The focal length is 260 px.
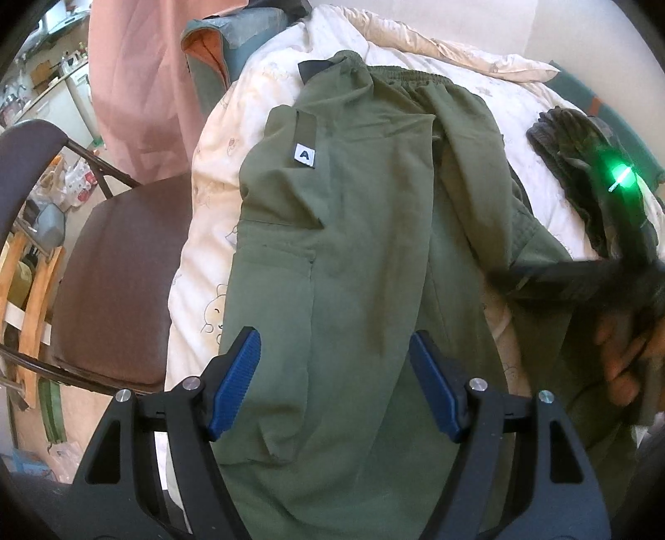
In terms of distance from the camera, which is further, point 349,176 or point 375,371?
point 349,176

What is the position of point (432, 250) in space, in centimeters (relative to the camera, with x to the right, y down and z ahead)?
(9.5, -1.6, 23.5)

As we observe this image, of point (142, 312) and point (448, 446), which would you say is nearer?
point (448, 446)

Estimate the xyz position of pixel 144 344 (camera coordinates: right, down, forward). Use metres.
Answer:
(-0.244, 0.101, 0.251)

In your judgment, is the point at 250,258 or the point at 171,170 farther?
the point at 171,170

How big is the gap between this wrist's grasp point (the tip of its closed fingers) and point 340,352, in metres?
0.063

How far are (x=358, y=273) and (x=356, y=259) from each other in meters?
0.013

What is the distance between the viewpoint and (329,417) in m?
0.159

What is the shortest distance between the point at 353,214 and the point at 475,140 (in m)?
0.217

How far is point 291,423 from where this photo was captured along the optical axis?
0.488 ft

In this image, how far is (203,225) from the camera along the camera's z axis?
0.265 metres

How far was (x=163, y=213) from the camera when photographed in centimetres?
34.3

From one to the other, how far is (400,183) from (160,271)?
32.6 cm

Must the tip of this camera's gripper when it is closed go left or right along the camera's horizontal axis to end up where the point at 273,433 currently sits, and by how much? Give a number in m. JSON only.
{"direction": "left", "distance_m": 0.040}

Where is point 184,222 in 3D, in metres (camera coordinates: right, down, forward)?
(-0.222, -0.066, 0.330)

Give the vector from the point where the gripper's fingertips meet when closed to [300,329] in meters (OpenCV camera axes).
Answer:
(-0.024, 0.011, 0.052)

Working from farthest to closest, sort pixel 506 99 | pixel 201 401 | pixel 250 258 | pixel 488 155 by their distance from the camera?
pixel 506 99 > pixel 488 155 > pixel 250 258 > pixel 201 401

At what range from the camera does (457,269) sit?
0.752ft

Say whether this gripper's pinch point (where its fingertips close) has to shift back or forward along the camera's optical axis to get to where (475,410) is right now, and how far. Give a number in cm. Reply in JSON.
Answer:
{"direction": "back", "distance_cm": 7.0}

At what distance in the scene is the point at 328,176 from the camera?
0.829 feet

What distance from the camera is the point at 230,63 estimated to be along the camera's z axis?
0.278m

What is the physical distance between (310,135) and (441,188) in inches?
6.53

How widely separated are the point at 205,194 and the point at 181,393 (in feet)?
0.960

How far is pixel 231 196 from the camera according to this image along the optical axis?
0.271 m

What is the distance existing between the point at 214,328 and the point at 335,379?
4.40 inches

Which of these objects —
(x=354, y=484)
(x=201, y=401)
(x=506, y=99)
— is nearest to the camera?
(x=201, y=401)

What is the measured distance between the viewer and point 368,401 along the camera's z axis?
16.7 cm
